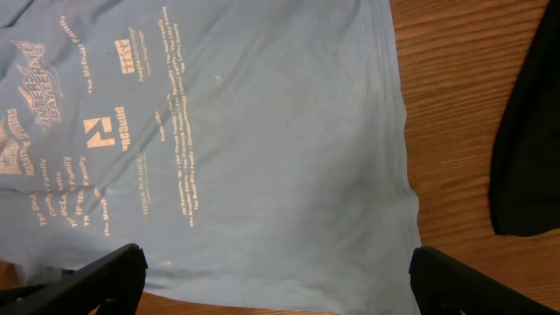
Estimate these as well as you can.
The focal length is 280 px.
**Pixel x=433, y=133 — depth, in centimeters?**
Maybe 28 centimeters.

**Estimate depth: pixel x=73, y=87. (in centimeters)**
It's about 36 centimeters away.

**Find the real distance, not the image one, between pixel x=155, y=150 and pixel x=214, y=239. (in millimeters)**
Looks like 129 millimeters.

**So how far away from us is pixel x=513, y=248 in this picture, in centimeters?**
Somewhere near 28 centimeters.

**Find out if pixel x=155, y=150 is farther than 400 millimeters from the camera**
No

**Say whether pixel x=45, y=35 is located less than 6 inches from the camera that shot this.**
No

